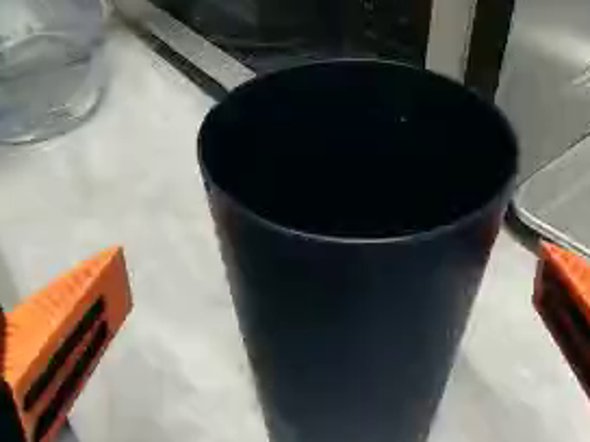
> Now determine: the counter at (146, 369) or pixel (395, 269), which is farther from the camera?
the counter at (146, 369)
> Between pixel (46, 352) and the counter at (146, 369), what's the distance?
6.2 in
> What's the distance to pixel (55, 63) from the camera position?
16.5 in
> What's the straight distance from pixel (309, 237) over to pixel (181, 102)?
15.6 in
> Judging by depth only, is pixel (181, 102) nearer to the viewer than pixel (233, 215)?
no
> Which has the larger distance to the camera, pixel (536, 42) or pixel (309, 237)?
pixel (536, 42)
